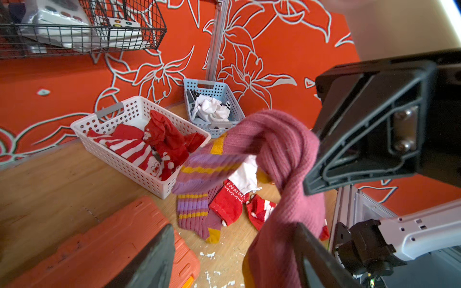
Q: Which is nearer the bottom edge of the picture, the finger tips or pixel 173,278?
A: pixel 173,278
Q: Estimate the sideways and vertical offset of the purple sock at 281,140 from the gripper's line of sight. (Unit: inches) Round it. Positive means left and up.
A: (-1, +2)
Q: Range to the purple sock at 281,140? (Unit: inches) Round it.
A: 4
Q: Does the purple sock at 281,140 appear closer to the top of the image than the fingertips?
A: yes
